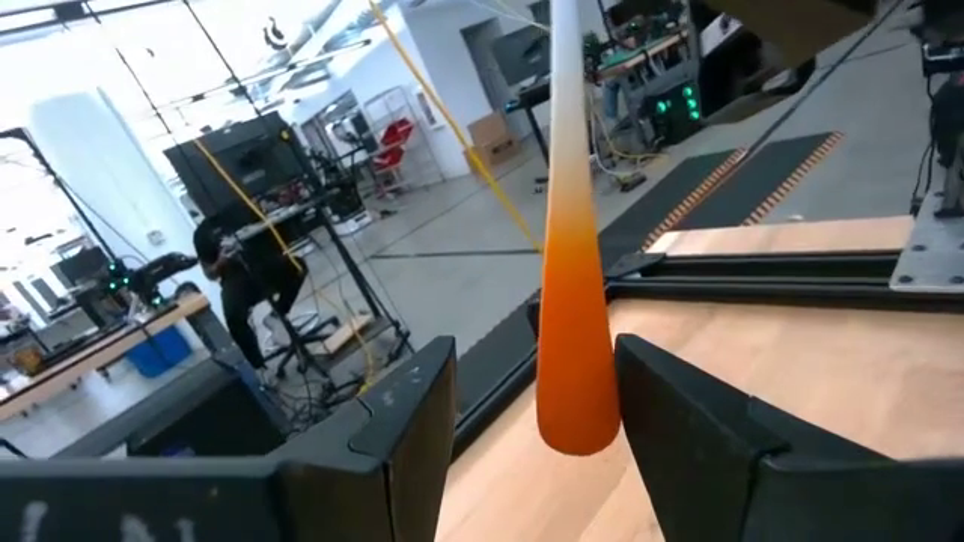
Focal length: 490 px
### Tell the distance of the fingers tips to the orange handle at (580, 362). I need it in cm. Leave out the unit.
1.4

